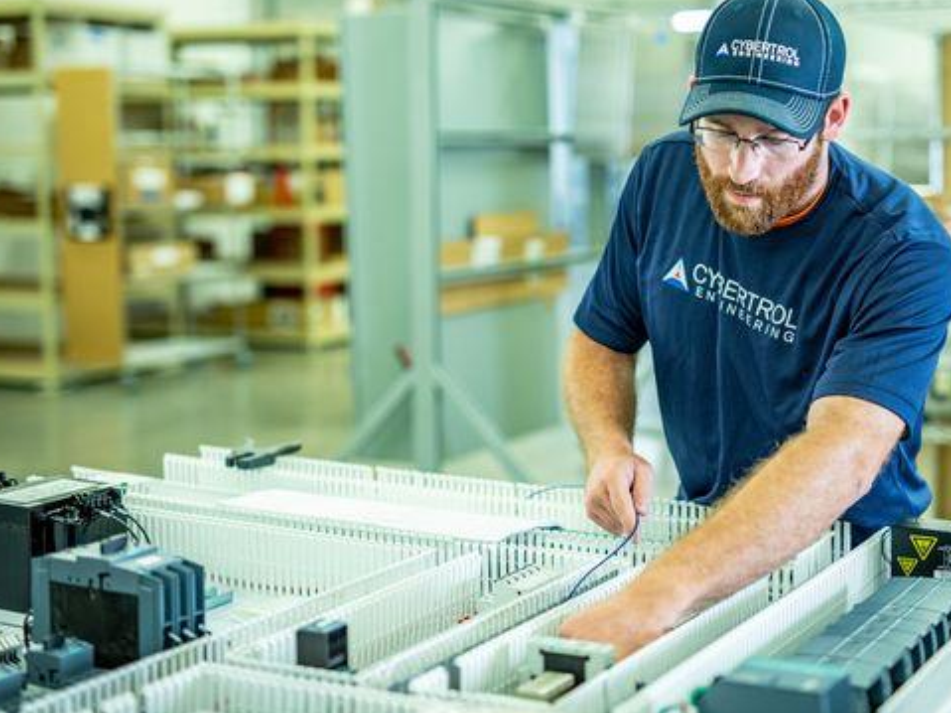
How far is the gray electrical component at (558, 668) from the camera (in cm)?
118.8
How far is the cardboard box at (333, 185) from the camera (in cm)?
1002.3
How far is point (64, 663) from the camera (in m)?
1.25
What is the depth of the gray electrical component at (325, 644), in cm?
123.2
